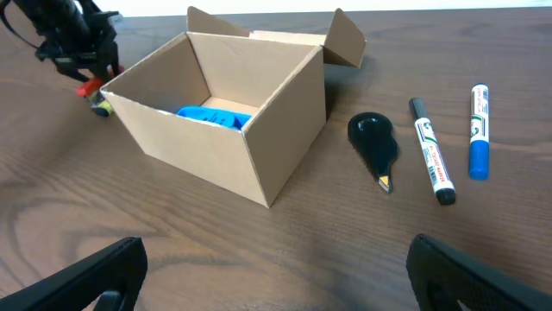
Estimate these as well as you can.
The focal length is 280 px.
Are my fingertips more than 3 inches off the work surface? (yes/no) yes
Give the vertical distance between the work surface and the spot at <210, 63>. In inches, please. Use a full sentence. The spot at <210, 63> is 2.1 inches above the work surface.
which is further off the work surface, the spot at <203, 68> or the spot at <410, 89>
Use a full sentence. Of the spot at <203, 68> and the spot at <410, 89>, the spot at <203, 68> is higher.
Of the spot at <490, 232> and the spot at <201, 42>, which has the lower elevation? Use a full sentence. Of the spot at <490, 232> and the spot at <201, 42>, the spot at <490, 232> is lower.
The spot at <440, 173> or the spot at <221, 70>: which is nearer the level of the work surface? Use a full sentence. Of the spot at <440, 173> and the spot at <221, 70>, the spot at <440, 173> is lower.
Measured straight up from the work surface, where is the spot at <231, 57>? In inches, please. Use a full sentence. Relative to the work surface, the height of the spot at <231, 57> is 2.6 inches.
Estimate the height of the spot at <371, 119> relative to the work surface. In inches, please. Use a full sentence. Relative to the work surface, the height of the spot at <371, 119> is 0.7 inches.
